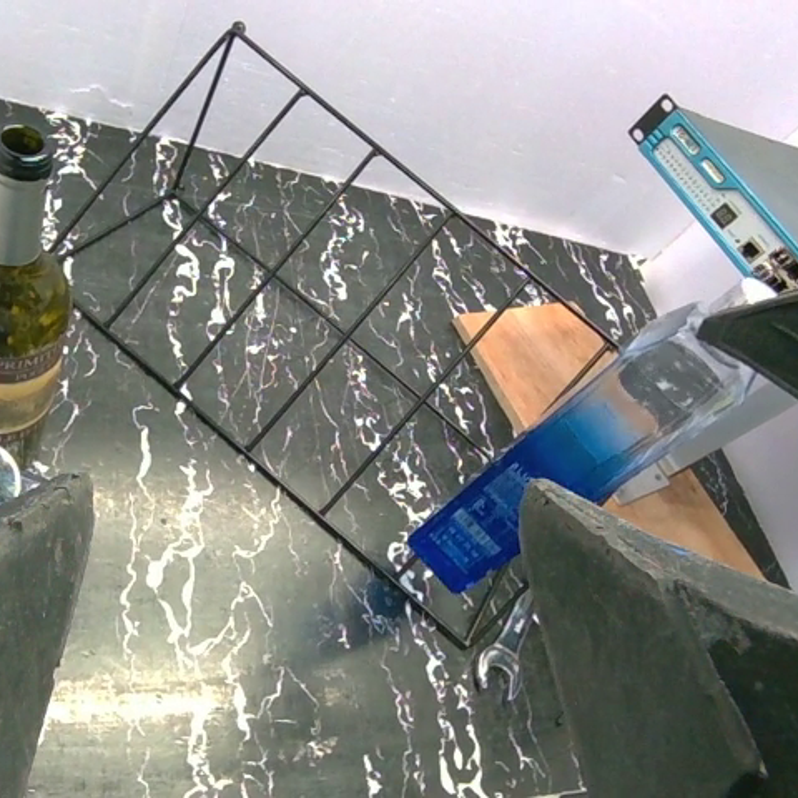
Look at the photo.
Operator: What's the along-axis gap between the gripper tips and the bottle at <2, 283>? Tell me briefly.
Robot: Looks like 21.1cm.
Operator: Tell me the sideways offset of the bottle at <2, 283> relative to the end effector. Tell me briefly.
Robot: Something like 16.3cm to the left.
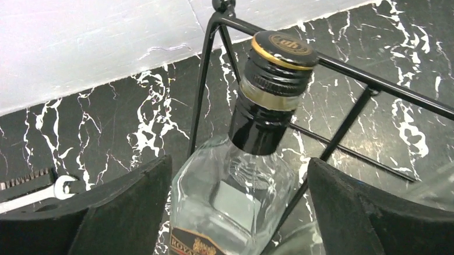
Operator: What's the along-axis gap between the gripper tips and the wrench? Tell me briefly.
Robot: Looks like 6.9cm.
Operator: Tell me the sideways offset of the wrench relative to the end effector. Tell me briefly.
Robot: Something like 24.5cm to the left.
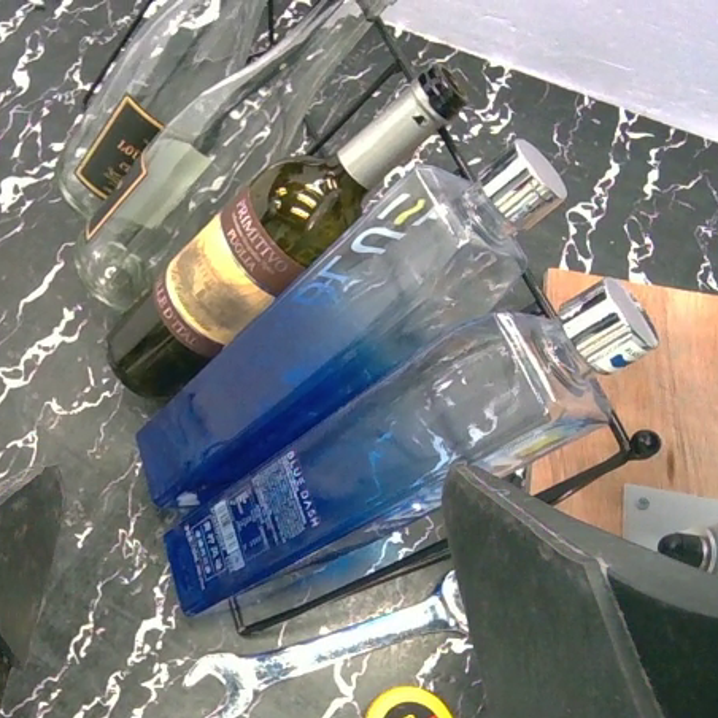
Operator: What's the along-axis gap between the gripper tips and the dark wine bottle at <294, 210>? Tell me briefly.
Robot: Looks like 25.5cm.
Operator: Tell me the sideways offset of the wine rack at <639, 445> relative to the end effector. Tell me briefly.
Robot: Something like 16.6cm to the right.
